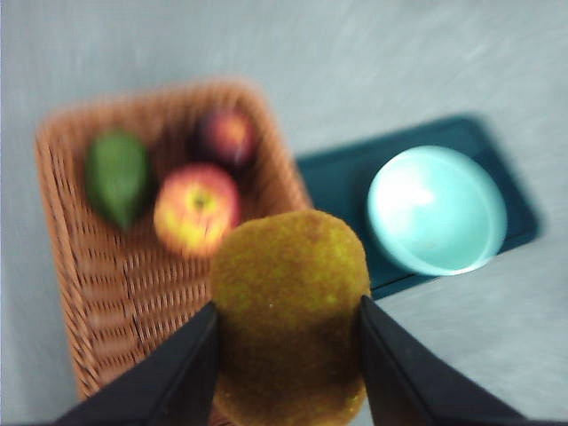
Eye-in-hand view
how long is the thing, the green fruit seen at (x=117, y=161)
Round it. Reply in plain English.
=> Roughly 3 in.
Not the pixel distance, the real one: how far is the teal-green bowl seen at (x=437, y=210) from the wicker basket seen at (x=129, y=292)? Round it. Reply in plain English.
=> It's about 12 in.
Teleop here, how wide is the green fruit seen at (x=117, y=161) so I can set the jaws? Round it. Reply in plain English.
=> I'd put it at 2 in.
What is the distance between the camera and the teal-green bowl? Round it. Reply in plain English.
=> Maybe 16 in.
